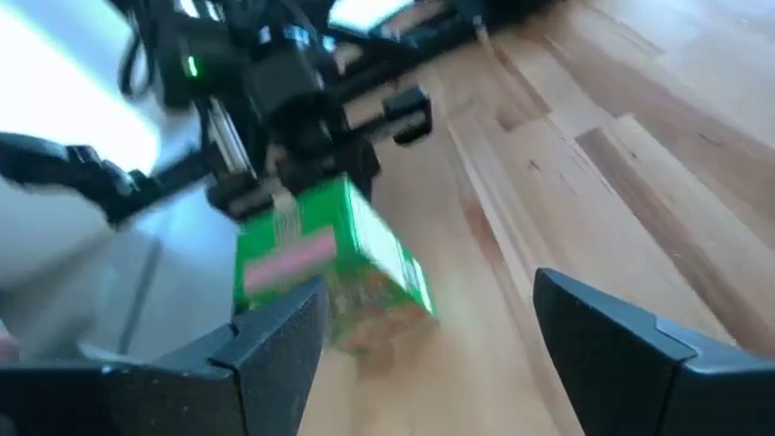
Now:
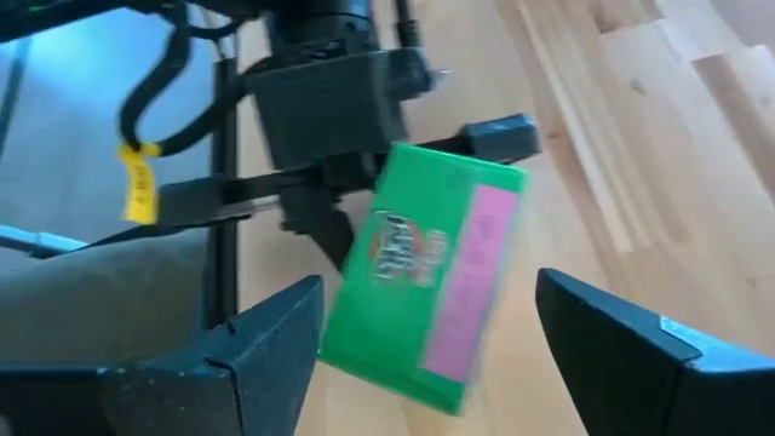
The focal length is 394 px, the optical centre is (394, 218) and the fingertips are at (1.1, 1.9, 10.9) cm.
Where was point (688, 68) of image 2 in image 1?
[572, 143]
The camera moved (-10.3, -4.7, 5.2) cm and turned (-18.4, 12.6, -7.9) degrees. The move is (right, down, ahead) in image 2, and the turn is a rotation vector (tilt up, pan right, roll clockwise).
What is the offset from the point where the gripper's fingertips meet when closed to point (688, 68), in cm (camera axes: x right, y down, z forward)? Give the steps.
In image 1: (572, 143)
Lens distortion: small
With the camera's turn undone = (572, 143) rotated by (18.4, -12.6, 7.9) degrees = (506, 32)
Disparity in x = 506 - 688 = -182 px
Pixels from centre = 506 - 394 = 112 px
Depth = (focal length * move right - pixels from centre * move ahead) / disparity = (394 * (-10.3) - 112 * 5.2) / (-182) = (-4058.2 - 582.4) / (-182) = -4640.6 / (-182) = 25.5 cm
Right of the camera ≈ 19.3 cm
Down from the camera ≈ -9.8 cm
Offset = (right, down, depth) - fingertips = (19.3, -9.8, 25.5) - (1.1, 1.9, 10.9) = (18.2, -11.7, 14.6) cm
Between the fingers? no
